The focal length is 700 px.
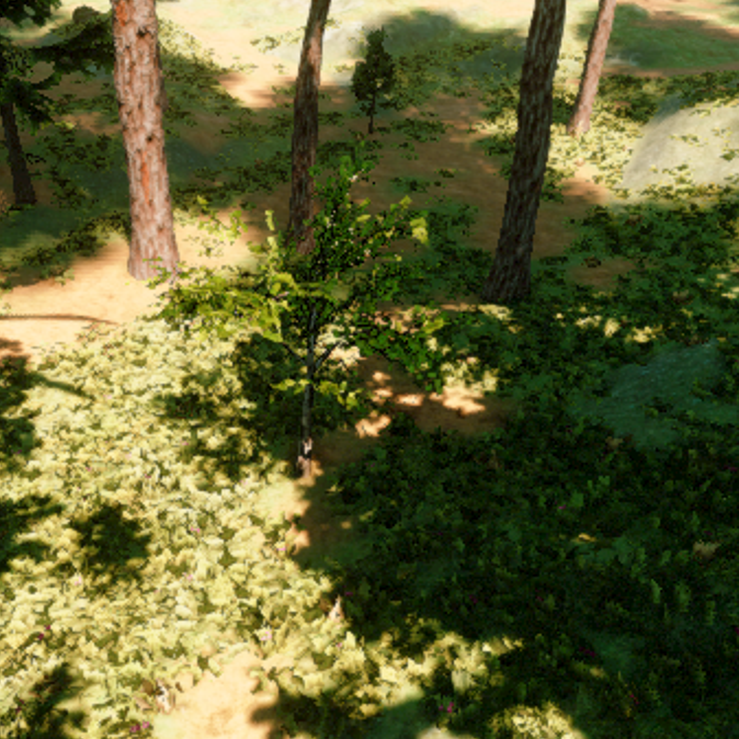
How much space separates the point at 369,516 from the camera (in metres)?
11.2

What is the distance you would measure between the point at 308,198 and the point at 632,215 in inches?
374

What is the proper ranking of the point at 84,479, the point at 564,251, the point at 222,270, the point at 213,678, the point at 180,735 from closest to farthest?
the point at 180,735 < the point at 213,678 < the point at 84,479 < the point at 222,270 < the point at 564,251

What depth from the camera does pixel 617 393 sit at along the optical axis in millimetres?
13662

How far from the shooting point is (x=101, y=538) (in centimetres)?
1066

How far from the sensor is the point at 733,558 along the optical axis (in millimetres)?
8578

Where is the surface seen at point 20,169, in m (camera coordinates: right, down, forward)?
(-9.61, -5.42, 19.05)

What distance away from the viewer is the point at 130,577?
10055mm

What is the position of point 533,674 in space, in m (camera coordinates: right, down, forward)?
(1.93, 3.64, 8.27)

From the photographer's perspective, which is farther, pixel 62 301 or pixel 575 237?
pixel 575 237

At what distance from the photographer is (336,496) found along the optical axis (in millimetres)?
11820

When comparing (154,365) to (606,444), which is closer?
(606,444)

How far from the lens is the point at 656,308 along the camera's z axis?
16.4 meters

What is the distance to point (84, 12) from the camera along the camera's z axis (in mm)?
33156

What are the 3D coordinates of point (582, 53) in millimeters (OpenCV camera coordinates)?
(10094, -15061, 35431)

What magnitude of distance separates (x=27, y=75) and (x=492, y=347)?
23.5 meters

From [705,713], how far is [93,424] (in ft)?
35.2

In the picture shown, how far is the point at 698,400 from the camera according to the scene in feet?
40.9

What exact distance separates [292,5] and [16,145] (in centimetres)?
2538

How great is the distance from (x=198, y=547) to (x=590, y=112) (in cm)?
2396

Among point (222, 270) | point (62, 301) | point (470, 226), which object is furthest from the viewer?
point (470, 226)

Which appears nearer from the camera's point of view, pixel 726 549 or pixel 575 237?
pixel 726 549

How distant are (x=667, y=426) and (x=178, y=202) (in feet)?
50.6
